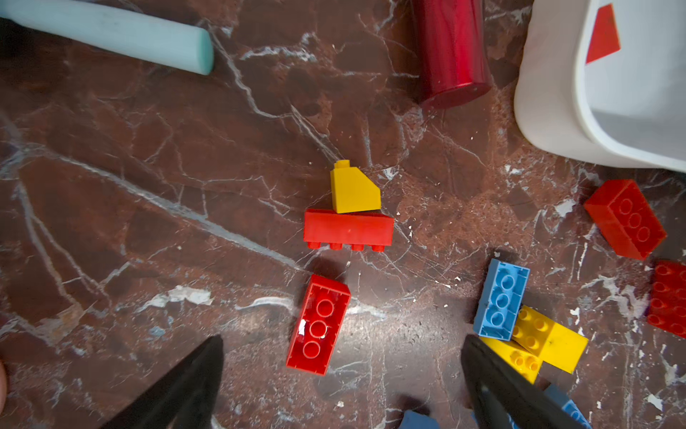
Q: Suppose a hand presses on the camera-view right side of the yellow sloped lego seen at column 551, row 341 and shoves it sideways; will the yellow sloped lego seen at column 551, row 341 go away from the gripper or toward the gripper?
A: toward the gripper
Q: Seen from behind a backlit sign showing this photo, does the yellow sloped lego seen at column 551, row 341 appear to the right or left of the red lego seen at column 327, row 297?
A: left
